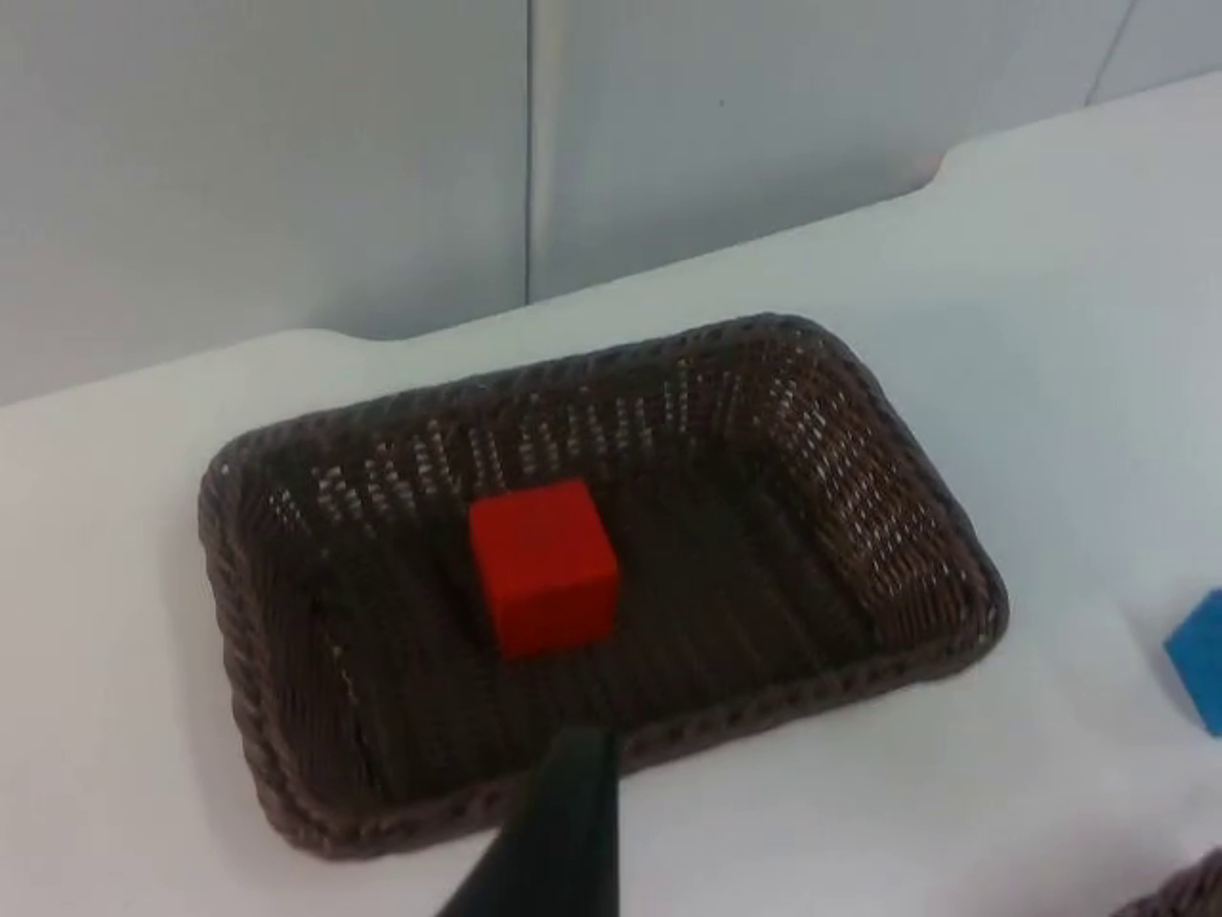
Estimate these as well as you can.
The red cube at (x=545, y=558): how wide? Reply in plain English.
0.05 m wide.

